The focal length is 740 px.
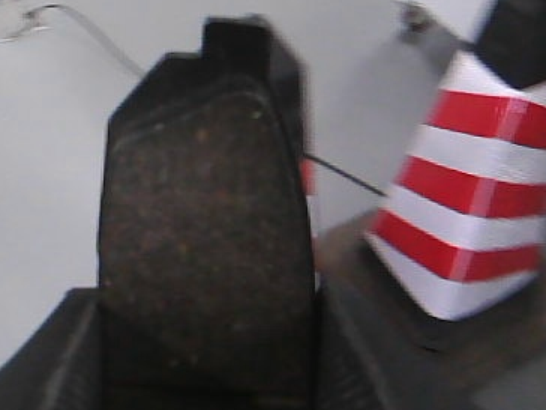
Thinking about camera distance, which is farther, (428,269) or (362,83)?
(362,83)

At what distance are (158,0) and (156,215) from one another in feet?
6.449

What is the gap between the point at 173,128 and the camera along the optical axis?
4.70 inches

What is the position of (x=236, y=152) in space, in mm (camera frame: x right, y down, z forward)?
(-6, -8, 119)

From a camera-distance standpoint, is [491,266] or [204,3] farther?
[204,3]

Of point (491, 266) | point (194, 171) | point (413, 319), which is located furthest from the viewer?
point (413, 319)

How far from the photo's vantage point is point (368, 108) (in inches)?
68.36

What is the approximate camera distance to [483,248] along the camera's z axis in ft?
3.755

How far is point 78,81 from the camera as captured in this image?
1735 millimetres

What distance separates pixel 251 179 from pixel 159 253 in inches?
0.78

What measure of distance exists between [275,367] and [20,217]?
55.63 inches

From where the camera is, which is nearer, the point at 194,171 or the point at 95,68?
the point at 194,171

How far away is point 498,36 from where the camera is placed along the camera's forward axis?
95.7cm

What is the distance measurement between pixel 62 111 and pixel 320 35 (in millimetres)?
697

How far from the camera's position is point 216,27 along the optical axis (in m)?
0.144

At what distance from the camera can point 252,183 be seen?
0.120m

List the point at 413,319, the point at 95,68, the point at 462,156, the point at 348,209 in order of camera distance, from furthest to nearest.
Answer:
the point at 95,68 > the point at 348,209 > the point at 413,319 > the point at 462,156

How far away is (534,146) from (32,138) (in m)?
1.049

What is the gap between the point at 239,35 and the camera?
120 mm

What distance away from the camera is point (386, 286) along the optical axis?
1.329 meters

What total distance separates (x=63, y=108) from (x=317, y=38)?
2.219 feet

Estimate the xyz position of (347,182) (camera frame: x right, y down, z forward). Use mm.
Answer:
(157, -48, 1584)

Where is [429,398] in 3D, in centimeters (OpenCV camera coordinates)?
(1.8, 2.2, 8.7)
